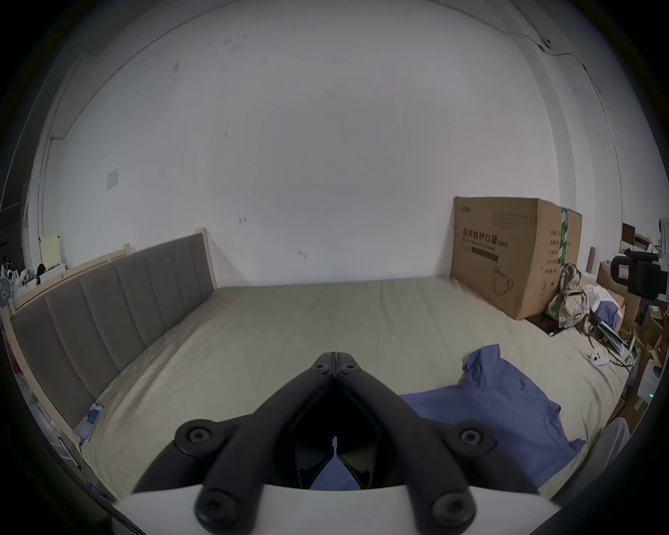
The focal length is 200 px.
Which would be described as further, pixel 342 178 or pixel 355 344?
pixel 342 178

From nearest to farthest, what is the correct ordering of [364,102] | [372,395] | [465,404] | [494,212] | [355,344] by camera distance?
[372,395]
[465,404]
[355,344]
[494,212]
[364,102]

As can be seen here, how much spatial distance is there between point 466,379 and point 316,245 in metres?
0.92

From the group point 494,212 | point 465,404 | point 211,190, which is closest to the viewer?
point 465,404

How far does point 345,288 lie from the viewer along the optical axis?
1022mm

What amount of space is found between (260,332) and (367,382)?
66.8 cm

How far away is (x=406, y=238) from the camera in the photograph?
3.541 ft

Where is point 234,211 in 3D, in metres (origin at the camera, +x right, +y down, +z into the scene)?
(-0.573, -0.321, 1.017)

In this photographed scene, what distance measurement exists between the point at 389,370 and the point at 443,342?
21.9cm

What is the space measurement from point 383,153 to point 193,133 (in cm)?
118.1

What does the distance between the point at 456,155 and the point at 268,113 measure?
1128 millimetres

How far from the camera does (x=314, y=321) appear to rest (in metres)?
0.73

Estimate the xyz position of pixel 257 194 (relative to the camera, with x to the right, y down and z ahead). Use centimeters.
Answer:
(-42.2, -40.5, 99.5)

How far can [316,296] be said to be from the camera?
3.089ft

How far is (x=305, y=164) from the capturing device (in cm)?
95.9

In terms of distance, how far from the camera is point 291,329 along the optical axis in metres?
0.67

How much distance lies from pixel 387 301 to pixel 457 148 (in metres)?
1.01

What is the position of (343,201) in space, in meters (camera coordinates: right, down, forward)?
(0.046, -0.353, 1.019)

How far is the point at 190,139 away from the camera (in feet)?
2.81

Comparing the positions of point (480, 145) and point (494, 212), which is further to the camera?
point (480, 145)

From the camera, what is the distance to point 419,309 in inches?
29.81

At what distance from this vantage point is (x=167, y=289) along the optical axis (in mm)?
675
